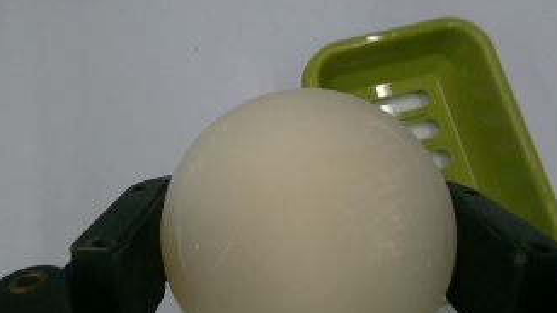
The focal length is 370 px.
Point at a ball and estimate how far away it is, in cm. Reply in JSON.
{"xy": [309, 221], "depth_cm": 7.1}
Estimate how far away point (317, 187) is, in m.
0.072
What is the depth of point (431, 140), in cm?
19.3
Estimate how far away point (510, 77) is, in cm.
20.9
